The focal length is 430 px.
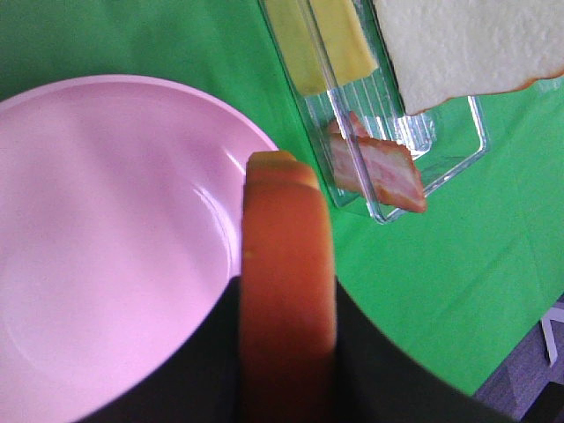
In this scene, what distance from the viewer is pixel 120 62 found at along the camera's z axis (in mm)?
239

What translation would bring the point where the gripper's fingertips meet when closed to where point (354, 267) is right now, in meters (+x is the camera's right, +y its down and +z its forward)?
(0.057, 0.026, 0.212)

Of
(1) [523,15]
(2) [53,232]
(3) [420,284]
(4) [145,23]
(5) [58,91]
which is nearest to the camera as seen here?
(5) [58,91]

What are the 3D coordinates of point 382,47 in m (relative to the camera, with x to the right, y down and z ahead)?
(0.082, -0.116, 0.350)

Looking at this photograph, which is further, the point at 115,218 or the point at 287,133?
the point at 287,133

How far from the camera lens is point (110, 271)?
22.7 cm

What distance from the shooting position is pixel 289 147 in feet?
0.98

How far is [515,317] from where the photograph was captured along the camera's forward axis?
1.500ft

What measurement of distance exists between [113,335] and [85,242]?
0.165 feet

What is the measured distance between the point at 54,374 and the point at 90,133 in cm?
11.9

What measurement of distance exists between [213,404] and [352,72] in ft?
0.69

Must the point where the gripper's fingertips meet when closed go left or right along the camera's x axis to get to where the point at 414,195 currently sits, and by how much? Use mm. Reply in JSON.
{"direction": "right", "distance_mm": 73}

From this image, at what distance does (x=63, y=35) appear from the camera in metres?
0.22

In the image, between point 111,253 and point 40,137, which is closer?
point 40,137

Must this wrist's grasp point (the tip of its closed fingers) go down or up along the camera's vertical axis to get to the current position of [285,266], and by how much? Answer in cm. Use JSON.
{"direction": "up", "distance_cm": 1.8}

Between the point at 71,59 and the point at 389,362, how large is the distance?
0.22m

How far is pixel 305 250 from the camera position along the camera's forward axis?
8.1 cm

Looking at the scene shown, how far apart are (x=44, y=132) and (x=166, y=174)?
6.2cm

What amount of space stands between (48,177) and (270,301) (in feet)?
0.57

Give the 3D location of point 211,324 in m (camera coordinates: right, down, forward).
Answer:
(-0.014, 0.027, 0.090)

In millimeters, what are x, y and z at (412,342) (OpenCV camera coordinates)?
(112, 127, 369)

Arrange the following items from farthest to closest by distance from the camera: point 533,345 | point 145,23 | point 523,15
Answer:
1. point 533,345
2. point 523,15
3. point 145,23

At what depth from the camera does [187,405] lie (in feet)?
0.21

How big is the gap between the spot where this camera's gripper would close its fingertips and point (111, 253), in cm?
13.9

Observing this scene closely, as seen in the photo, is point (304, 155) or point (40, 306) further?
point (304, 155)

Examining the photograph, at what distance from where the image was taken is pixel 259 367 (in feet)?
0.25

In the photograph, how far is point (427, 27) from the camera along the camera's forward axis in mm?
315
